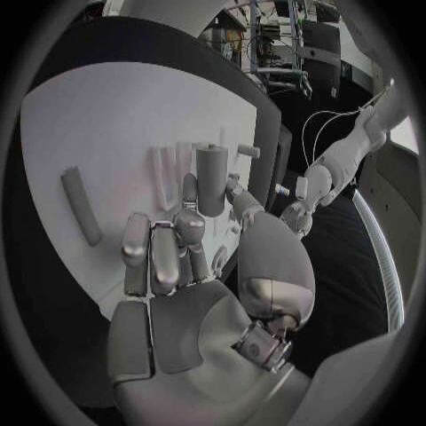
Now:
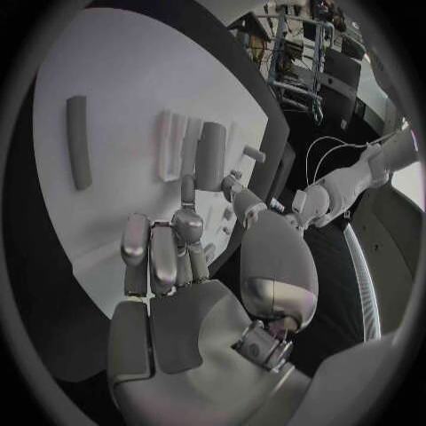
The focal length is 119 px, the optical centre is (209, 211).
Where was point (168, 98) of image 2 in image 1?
[153, 131]
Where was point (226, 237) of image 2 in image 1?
[235, 236]
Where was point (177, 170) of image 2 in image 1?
[175, 196]
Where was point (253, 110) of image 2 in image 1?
[241, 109]
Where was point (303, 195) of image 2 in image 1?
[305, 181]
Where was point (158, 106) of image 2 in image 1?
[145, 142]
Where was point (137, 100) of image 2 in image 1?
[124, 144]
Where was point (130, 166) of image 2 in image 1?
[131, 206]
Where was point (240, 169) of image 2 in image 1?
[237, 169]
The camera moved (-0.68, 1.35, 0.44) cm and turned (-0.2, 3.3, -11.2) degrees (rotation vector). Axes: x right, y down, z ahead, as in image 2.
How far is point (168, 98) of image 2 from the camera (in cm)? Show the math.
In image 1: (153, 131)
Lens distortion: too large to triangulate
Estimated depth ≈ 8.8 cm
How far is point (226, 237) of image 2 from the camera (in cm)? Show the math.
In image 1: (235, 236)
Lens distortion: too large to triangulate
Estimated depth ≈ 39.1 cm
